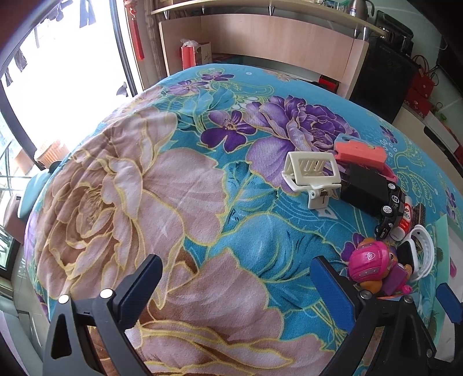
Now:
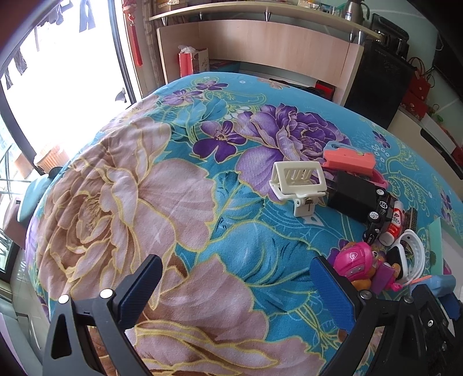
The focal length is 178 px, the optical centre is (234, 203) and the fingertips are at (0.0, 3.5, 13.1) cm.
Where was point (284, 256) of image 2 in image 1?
[300, 250]
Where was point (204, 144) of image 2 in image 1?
[213, 133]
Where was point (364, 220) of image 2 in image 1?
[376, 214]
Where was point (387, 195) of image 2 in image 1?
[398, 189]
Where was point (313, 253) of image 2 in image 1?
[328, 247]
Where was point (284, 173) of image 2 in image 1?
[298, 163]
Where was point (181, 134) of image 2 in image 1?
[188, 123]
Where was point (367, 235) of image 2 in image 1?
[379, 229]
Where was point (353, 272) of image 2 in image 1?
[368, 273]
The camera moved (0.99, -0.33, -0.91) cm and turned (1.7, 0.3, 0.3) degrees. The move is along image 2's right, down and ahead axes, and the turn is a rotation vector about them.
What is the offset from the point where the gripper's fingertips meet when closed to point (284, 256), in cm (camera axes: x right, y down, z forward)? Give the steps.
In image 1: (300, 250)
Lens distortion: small
With the camera's turn undone = (300, 250) rotated by (-1.7, -0.3, -0.3) degrees = (300, 255)
Parallax in x = 300 - 284 = 16 px
Pixels from centre = 300 - 234 = 66 px
Depth = (focal length · move right - pixels from centre · move ahead) / parallax = (178 · 0.99 - 66 · (-0.91)) / 16 = (176.22 - (-60.06)) / 16 = 236.28 / 16 = 14.8 cm
Right of the camera ≈ 4.4 cm
Down from the camera ≈ 4.7 cm
Offset = (right, down, depth) - fingertips = (4.4, 4.7, 14.8) - (0.0, 3.5, 13.1) = (4.4, 1.2, 1.7) cm
Would the fingertips close on that exact spot? maybe
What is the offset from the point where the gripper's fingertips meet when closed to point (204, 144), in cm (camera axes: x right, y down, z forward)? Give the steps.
In image 1: (213, 133)
Lens distortion: small
With the camera's turn undone = (213, 133) rotated by (-1.7, -0.3, -0.3) degrees = (212, 139)
Parallax in x = 212 - 204 = 8 px, too small to triangulate
Depth ≈ 21.0 cm
Right of the camera ≈ -3.8 cm
Down from the camera ≈ -7.4 cm
Offset = (right, down, depth) - fingertips = (-3.8, -7.4, 21.0) - (0.0, 3.5, 13.1) = (-3.8, -10.9, 7.9) cm
Would the fingertips close on that exact spot? no
